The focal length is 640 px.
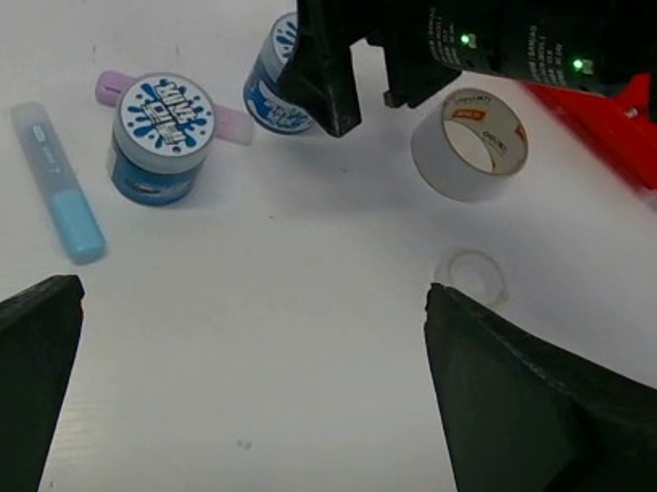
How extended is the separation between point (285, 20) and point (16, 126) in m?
0.20

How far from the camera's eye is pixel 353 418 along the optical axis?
43.5 cm

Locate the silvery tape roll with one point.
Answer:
[472,147]

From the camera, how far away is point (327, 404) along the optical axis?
43.2cm

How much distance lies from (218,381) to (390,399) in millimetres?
123

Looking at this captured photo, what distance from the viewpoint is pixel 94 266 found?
40.1cm

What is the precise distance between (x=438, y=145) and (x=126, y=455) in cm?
32.1

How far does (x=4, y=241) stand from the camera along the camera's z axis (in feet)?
1.26

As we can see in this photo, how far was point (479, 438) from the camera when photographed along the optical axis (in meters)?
0.11

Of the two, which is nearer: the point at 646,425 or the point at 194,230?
the point at 646,425

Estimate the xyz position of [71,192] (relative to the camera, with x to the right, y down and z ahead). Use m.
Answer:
(-0.167, -0.035, 0.398)

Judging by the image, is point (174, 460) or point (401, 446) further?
point (401, 446)

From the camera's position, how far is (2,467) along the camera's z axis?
10.5 cm

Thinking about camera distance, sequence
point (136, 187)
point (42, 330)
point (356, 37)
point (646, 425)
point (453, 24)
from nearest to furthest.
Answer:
point (646, 425)
point (42, 330)
point (453, 24)
point (356, 37)
point (136, 187)

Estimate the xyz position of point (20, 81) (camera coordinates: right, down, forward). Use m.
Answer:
(-0.218, -0.117, 0.425)

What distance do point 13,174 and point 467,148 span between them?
1.212 ft

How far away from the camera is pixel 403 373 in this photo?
461 millimetres

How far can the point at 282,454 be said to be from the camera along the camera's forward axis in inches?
16.05
